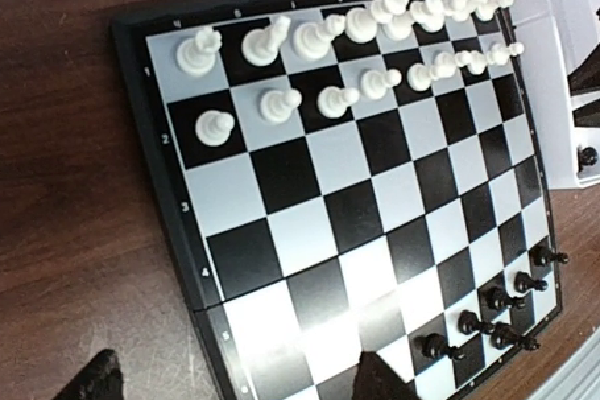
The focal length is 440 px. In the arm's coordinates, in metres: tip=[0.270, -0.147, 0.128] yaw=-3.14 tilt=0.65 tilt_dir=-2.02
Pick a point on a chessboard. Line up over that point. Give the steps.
Chessboard: at (344, 227)
Going straight down, the gripper lands at: (161, 290)
Error right in the image: about 0.091 m
Error up in the image: about 0.031 m
Image right, in the arm's axes = (cos(yaw), sin(yaw)) = (cos(-3.14), sin(-3.14)) = (-1.000, -0.002)
Image up, in the arm's axes = (-sin(yaw), cos(yaw)) = (0.002, -1.000)
Move = error right * image right + error up * image up = 0.091 * (-1.000, -0.002) + 0.031 * (0.002, -1.000) = (-0.091, -0.031) m
New position = tip + move = (0.270, -0.147) + (-0.091, -0.031) = (0.179, -0.178) m
Length of the move = sqrt((-0.091)^2 + (-0.031)^2) = 0.096 m
Lined up to begin with (within 0.02 m)? 0.096 >= 0.02, so no
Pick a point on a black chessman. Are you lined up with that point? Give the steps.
Black chessman: at (470, 324)
Going straight down, the gripper lands at: (161, 290)
Error right in the image: about 0.185 m
Error up in the image: about -0.035 m
Image right, in the arm's axes = (cos(yaw), sin(yaw)) = (cos(-3.14), sin(-3.14)) = (-1.000, -0.002)
Image up, in the arm's axes = (-sin(yaw), cos(yaw)) = (0.002, -1.000)
Move = error right * image right + error up * image up = 0.185 * (-1.000, -0.002) + (-0.035) * (0.002, -1.000) = (-0.185, 0.035) m
New position = tip + move = (0.270, -0.147) + (-0.185, 0.035) = (0.085, -0.112) m
Length of the move = sqrt((-0.185)^2 + 0.035^2) = 0.188 m
Lined up (within 0.02 m)? 0.188 >= 0.02, so no
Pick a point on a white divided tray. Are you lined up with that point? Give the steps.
White divided tray: at (558, 0)
Going straight down, the gripper lands at: (161, 290)
Error right in the image: about 0.368 m
Error up in the image: about 0.234 m
Image right, in the arm's axes = (cos(yaw), sin(yaw)) = (cos(-3.14), sin(-3.14)) = (-1.000, -0.002)
Image up, in the arm's axes = (-sin(yaw), cos(yaw)) = (0.002, -1.000)
Move = error right * image right + error up * image up = 0.368 * (-1.000, -0.002) + 0.234 * (0.002, -1.000) = (-0.368, -0.235) m
New position = tip + move = (0.270, -0.147) + (-0.368, -0.235) = (-0.098, -0.382) m
Length of the move = sqrt((-0.368)^2 + (-0.235)^2) = 0.437 m
Lined up (within 0.02 m)? 0.437 >= 0.02, so no
